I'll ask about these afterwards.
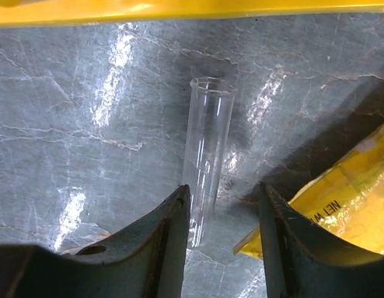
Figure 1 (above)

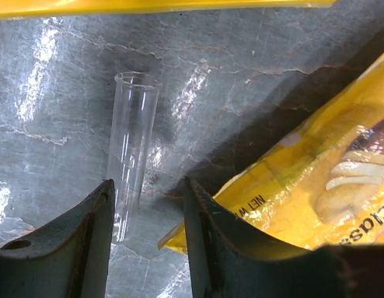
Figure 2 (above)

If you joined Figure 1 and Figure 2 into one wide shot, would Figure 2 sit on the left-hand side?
No.

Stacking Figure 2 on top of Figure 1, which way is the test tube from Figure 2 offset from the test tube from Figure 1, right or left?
Left.

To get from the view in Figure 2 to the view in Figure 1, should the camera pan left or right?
Left.

